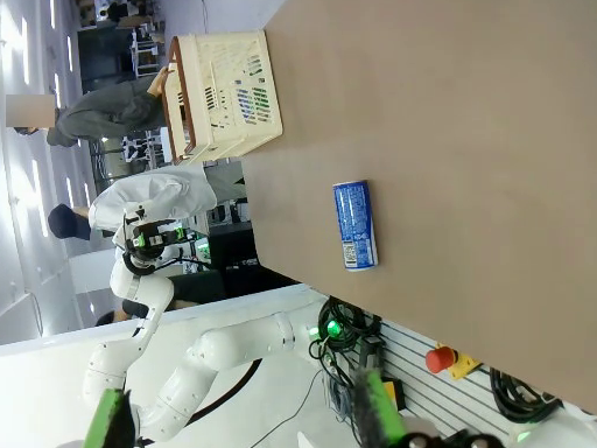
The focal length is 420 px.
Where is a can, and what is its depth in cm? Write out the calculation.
Pixel: (353, 224)
Endpoints: (350, 182), (361, 270)
Apparent size = √((361 - 350)² + (270 - 182)²) = 89 px
Physical size ≈ 13.3 cm
Depth = focal length × physical size / apparent size = 420 × 13.3 / 89 = 62.8 cm
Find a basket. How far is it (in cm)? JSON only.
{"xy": [226, 79], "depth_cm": 84.3}
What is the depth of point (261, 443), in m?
1.86
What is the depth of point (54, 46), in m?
4.51
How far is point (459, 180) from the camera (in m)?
0.43
